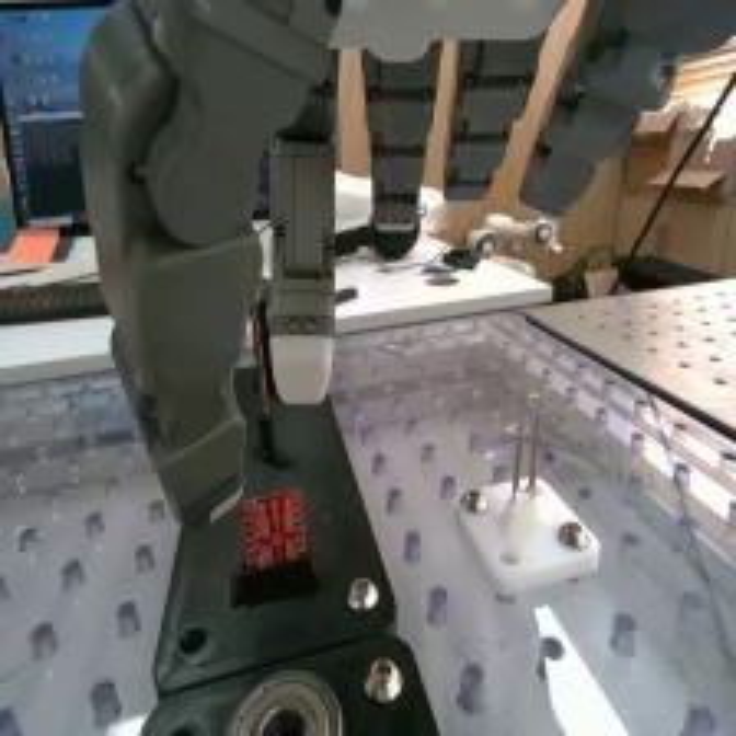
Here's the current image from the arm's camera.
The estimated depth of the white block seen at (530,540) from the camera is 5.9 inches.
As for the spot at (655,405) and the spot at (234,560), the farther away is the spot at (655,405).
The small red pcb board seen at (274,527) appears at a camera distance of 5.5 inches.
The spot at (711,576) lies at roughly 5.7 inches from the camera.
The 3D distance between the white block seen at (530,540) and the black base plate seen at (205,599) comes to 4.1 inches.
